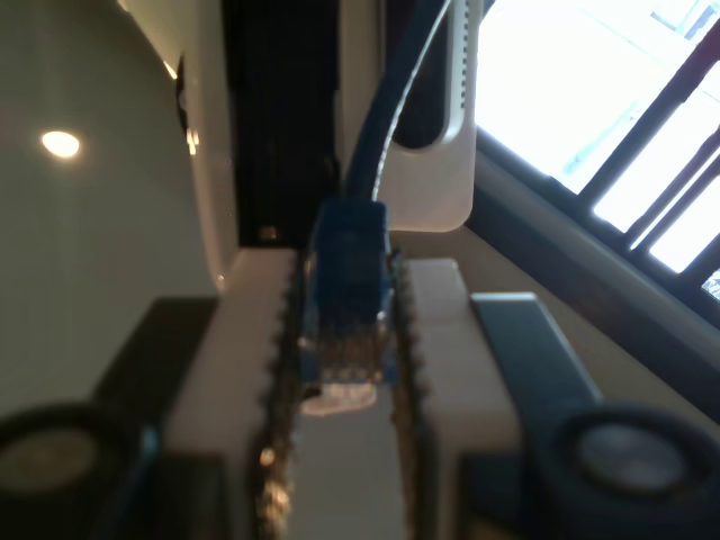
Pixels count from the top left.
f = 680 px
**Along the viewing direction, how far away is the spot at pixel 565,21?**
8 ft

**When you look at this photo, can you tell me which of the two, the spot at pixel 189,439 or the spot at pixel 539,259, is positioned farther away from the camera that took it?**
The spot at pixel 539,259

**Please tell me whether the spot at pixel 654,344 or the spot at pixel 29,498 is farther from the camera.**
The spot at pixel 654,344

